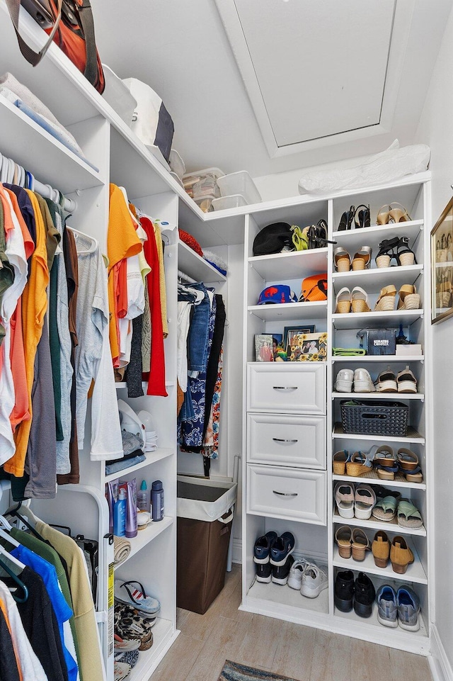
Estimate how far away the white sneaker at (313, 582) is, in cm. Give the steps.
Edges: (312, 563), (312, 598)
Real size parallel to the image plane ≈ 19.5 cm
Apparent size = 598 − 563 = 35 px
Focal length ≈ 370 px
Distance from the camera = focal length × real size ÷ apparent size = 370 × 19.5 ÷ 35 = 206.1 cm
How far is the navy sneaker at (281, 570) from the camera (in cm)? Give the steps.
Edges: (290, 555), (281, 585)
Real size parallel to the image plane ≈ 18.0 cm
Apparent size = √((290 − 281)² + (585 − 555)²) = 31 px
Distance from the camera = focal length × real size ÷ apparent size = 370 × 18.0 ÷ 31 = 214.8 cm
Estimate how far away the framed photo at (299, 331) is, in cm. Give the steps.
Edges: (284, 348), (315, 325)
Real size parallel to the image plane ≈ 24.7 cm
Apparent size = √((315 − 284)² + (348 − 325)²) = 39 px
Distance from the camera = focal length × real size ÷ apparent size = 370 × 24.7 ÷ 39 = 234.3 cm
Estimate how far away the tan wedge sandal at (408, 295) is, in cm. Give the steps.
Edges: (408, 284), (408, 310)
Real size parallel to the image plane ≈ 13.1 cm
Apparent size = 310 − 284 = 26 px
Distance from the camera = focal length × real size ÷ apparent size = 370 × 13.1 ÷ 26 = 186.4 cm
